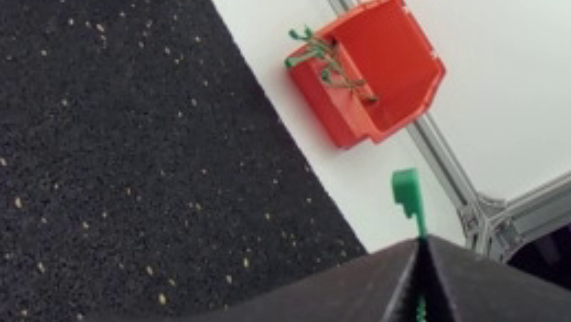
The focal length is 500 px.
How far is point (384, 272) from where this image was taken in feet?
0.257

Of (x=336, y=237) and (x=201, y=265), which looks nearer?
(x=201, y=265)

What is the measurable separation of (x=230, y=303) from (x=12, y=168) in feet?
0.588

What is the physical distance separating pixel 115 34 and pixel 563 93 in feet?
2.271

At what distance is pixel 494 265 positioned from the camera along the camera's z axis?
3.04 inches

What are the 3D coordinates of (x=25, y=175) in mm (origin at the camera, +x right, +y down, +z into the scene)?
(-160, 12, 275)

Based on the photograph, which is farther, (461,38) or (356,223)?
(461,38)

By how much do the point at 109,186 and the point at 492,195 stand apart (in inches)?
28.28

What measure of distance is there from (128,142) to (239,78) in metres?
0.172

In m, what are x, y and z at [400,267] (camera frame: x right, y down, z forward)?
(0.019, 0.018, 0.082)

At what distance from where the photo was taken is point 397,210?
2.184 ft

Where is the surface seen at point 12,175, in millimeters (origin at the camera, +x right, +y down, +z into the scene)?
(-165, 12, 268)

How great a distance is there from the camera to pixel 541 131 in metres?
0.769

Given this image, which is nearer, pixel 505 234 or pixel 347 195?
pixel 347 195

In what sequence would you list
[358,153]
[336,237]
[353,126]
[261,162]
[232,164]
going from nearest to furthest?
[232,164], [261,162], [336,237], [353,126], [358,153]

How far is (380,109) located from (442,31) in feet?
0.704

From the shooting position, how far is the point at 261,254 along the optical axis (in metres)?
0.409

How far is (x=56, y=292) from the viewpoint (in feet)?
0.852

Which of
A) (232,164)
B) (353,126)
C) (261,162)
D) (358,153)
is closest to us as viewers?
(232,164)

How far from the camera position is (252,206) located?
43.0 centimetres

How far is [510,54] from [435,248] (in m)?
0.763

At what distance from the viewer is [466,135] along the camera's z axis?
32.72 inches

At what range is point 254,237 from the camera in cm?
41.3
